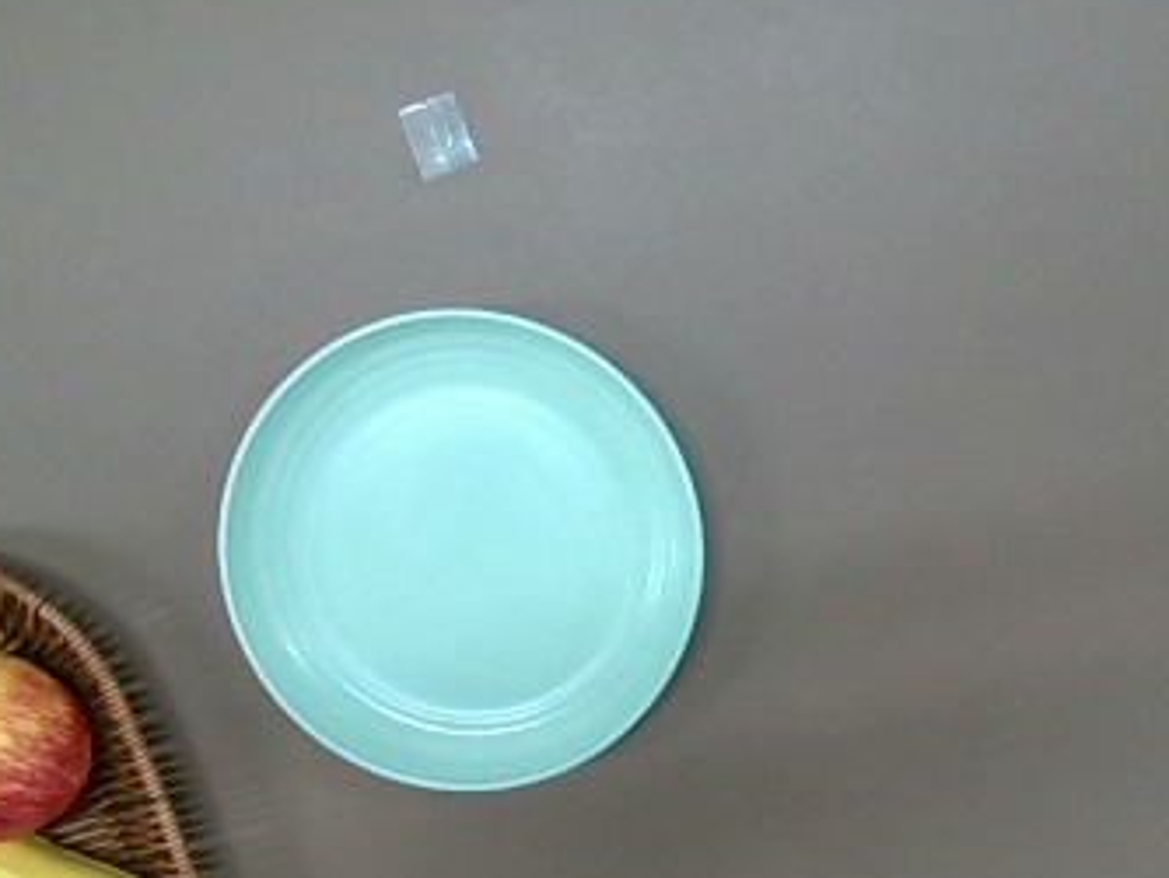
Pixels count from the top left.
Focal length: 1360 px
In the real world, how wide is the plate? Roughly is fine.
Close to 199 millimetres.
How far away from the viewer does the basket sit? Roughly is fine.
589 millimetres from the camera.
